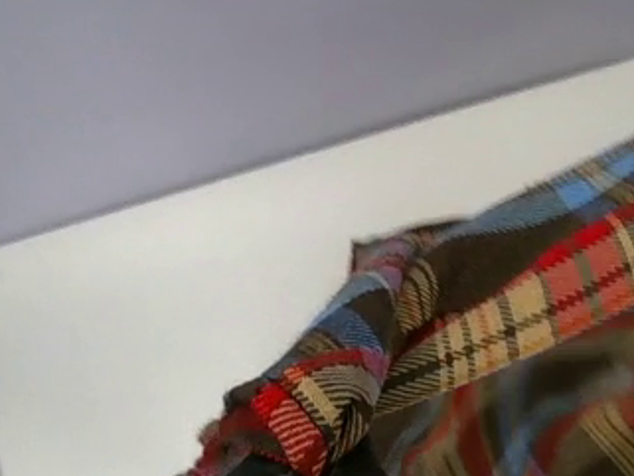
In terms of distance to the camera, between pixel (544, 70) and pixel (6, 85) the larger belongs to pixel (544, 70).
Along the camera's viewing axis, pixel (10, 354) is 53 cm out.
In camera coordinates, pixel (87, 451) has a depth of 50 cm.
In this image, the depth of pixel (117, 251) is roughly 56 cm.
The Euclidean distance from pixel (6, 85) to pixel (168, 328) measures 18 cm.
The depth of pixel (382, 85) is 54 cm.
